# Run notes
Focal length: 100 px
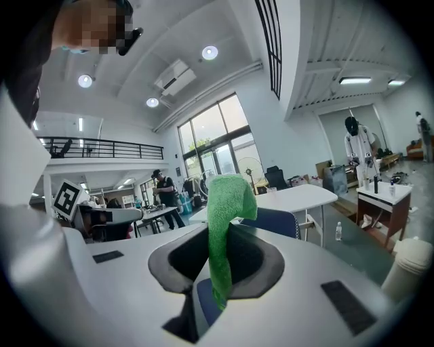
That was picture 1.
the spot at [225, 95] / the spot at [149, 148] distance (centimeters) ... 449
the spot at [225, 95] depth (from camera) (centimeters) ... 379
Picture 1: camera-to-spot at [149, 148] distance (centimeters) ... 473
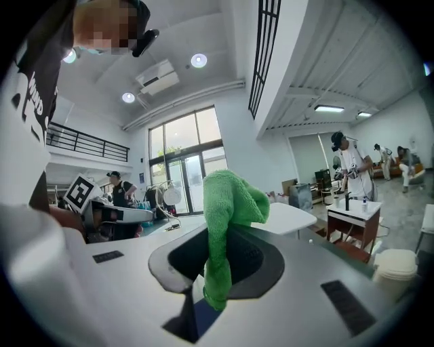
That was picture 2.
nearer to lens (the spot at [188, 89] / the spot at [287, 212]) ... spot at [287, 212]
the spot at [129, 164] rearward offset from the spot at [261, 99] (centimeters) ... 191
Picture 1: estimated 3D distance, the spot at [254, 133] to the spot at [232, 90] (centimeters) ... 216
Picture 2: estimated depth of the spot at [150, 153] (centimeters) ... 435
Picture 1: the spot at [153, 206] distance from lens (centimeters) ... 210
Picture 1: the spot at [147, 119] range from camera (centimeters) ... 458
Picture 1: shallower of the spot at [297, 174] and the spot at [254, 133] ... spot at [297, 174]
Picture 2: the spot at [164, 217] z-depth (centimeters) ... 358
